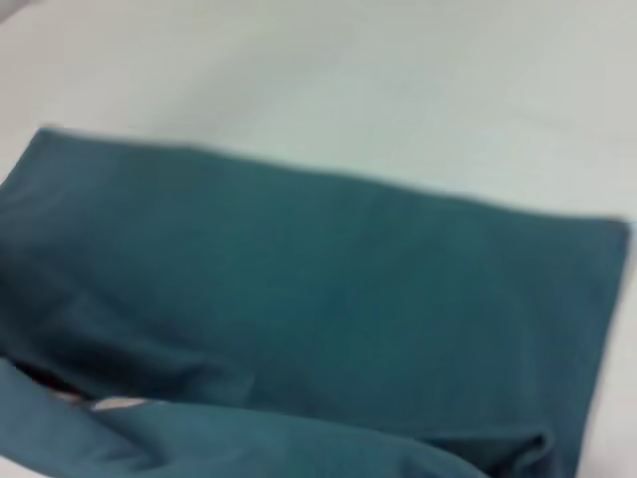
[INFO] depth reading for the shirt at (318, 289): 42 cm
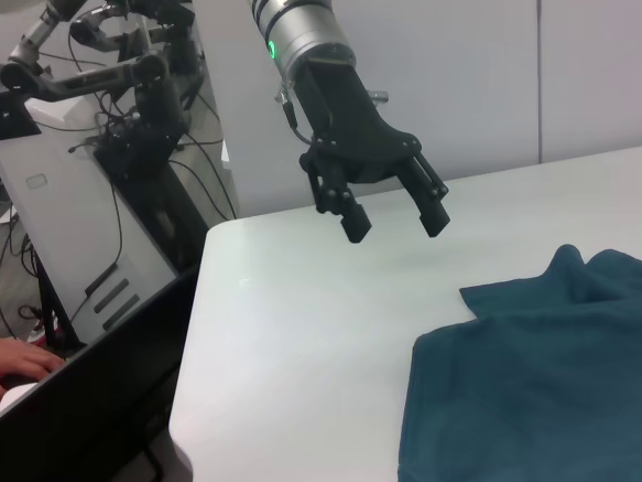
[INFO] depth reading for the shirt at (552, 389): 47 cm
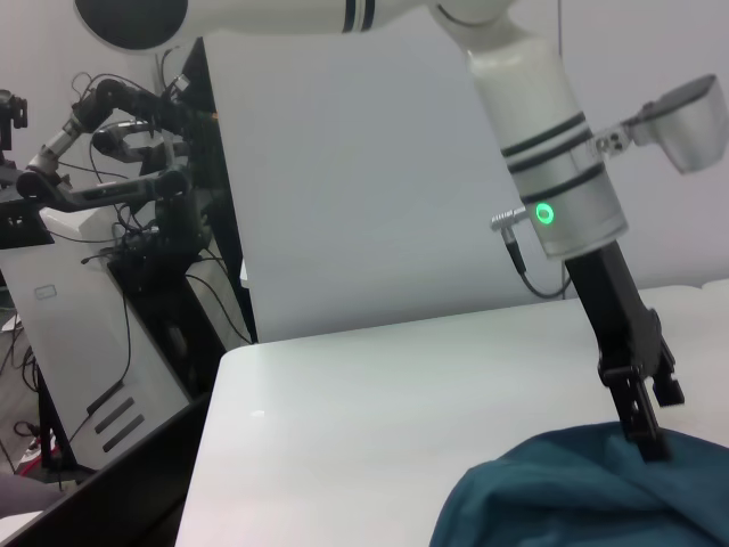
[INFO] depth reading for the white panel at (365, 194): 82 cm
